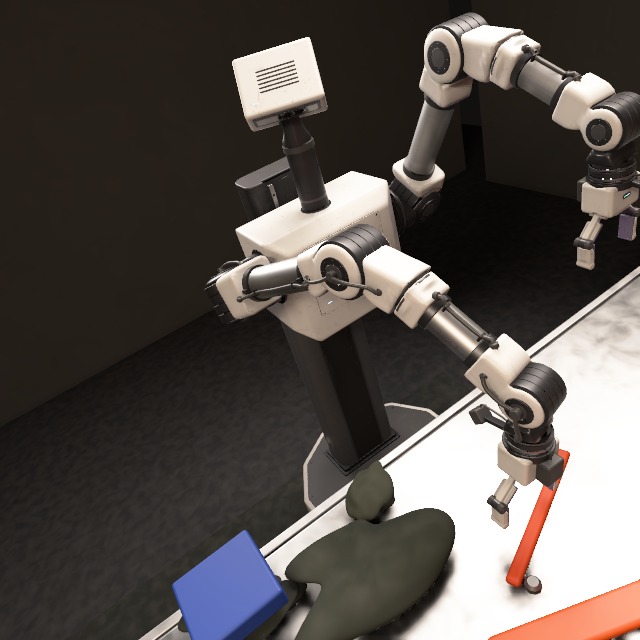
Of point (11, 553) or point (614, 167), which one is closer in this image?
point (614, 167)

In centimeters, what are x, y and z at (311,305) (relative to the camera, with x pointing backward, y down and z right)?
(-111.8, -3.2, -1.9)

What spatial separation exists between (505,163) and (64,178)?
2796mm

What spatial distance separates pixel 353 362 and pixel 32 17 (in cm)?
219.3

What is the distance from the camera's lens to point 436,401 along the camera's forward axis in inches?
86.66

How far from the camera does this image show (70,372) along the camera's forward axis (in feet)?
9.894

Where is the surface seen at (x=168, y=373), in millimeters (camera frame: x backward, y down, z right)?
(-2906, 303, -857)

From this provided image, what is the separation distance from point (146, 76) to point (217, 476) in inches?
79.91

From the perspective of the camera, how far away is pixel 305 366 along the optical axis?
146.6cm

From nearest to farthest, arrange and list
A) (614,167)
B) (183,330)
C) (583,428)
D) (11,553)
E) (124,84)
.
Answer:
(614,167), (583,428), (11,553), (124,84), (183,330)

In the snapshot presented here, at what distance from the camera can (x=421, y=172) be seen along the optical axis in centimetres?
113.6

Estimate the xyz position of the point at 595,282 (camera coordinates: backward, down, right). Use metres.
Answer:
(-2.558, -0.187, 1.372)

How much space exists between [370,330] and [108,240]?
1.531 metres

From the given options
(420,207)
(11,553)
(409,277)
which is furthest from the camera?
(11,553)

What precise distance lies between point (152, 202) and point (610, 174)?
2585 millimetres

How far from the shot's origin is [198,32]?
2.700m

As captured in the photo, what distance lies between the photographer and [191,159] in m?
2.925

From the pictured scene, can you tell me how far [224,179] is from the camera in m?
3.071

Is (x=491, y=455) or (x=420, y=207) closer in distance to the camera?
(x=491, y=455)

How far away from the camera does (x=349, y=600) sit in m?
0.721

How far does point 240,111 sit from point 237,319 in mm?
2290

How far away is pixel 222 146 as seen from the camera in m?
2.991
